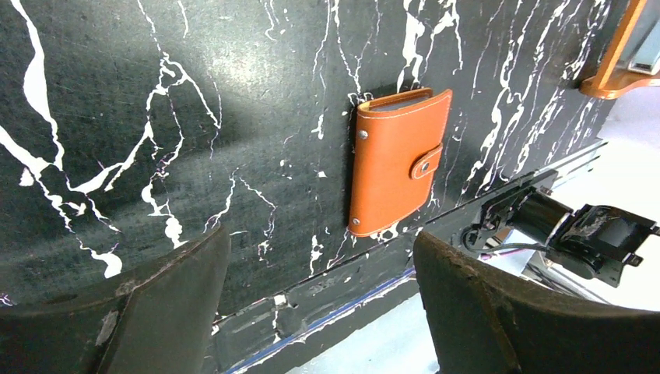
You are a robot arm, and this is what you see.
The lateral shift required before the jaws line up with the card holder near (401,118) is 5.1cm to the right.
Only counting the approach direction, the card holder is forward of the fingertip plane by 8.8cm.
